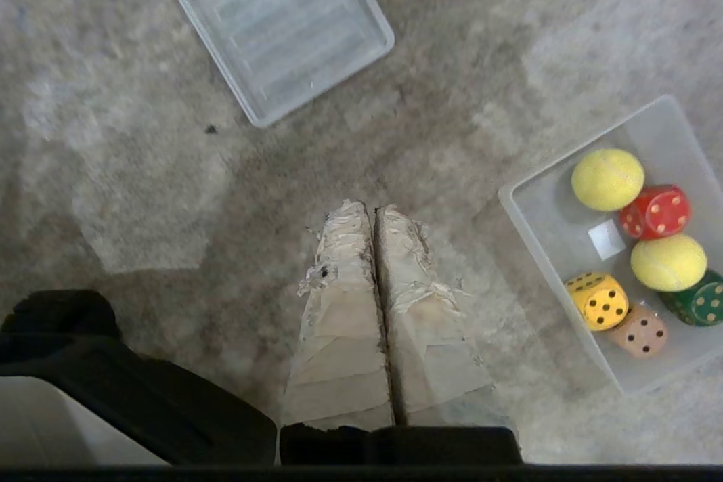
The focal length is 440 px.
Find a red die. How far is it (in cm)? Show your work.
Position in the image: (656, 211)
Edge pixels: (649, 186), (657, 237)
Size in the image = sqrt((657 - 649)**2 + (237 - 186)**2) = 52 px
Real size ~ 5.4 cm
Distance from the camera = focal length * real size / size in the image = 440 * 5.4 / 52 = 45.7 cm
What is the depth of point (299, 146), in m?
0.491
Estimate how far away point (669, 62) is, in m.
0.459
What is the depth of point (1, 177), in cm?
51.3
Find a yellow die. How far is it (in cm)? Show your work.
Position in the image: (598, 300)
Edge pixels: (586, 273), (615, 326)
Size in the image = sqrt((615 - 586)**2 + (326 - 273)**2) = 60 px
Real size ~ 6.1 cm
Distance from the camera = focal length * real size / size in the image = 440 * 6.1 / 60 = 44.7 cm
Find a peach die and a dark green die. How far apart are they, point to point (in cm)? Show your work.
Peach die: pixel (641, 332), depth ~ 45.5 cm
Dark green die: pixel (703, 299), depth ~ 44.4 cm
Offset in the image plane ~ 6.8 cm
Depth offset = 45.5 - 44.4 = 1.1 cm
Total distance = sqrt(offset in the image plane**2 + depth offset**2) = sqrt(6.8**2 + 1.1**2) = 6.9 cm
